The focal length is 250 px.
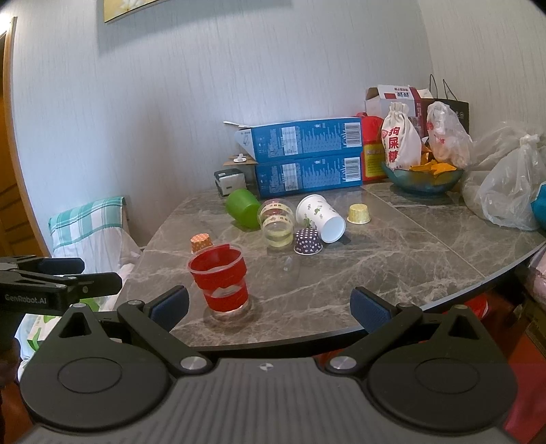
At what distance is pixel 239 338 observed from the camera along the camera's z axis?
0.266 meters

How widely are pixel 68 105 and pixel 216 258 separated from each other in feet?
3.390

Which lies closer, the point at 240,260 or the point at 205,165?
the point at 240,260

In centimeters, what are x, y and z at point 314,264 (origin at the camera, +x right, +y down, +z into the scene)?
(6.9, 5.7, 38.1)

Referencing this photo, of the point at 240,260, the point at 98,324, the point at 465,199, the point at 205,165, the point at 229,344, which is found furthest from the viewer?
the point at 205,165

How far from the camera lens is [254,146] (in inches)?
25.40

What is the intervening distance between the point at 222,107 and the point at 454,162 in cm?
75.4

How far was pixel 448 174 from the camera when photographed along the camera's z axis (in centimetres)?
46.9

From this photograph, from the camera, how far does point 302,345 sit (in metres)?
0.252

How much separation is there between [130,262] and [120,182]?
0.325 m

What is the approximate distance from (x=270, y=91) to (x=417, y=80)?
64.4 centimetres

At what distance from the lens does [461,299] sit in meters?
0.256

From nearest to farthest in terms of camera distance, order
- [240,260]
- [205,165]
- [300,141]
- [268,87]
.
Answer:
1. [240,260]
2. [300,141]
3. [268,87]
4. [205,165]

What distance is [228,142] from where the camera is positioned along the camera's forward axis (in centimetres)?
88.0

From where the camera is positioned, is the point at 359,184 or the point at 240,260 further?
the point at 359,184

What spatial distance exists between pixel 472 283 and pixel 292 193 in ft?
1.729

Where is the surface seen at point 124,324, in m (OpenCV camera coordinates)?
(-0.050, 0.034, 0.074)

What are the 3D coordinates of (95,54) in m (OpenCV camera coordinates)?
(-0.701, -0.696, 0.663)

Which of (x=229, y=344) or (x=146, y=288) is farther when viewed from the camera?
(x=146, y=288)

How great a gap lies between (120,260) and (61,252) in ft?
1.155

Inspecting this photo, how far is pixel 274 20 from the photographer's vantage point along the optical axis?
70.4cm

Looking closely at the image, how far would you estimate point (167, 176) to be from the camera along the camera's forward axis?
0.905 meters

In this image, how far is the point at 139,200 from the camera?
0.929m
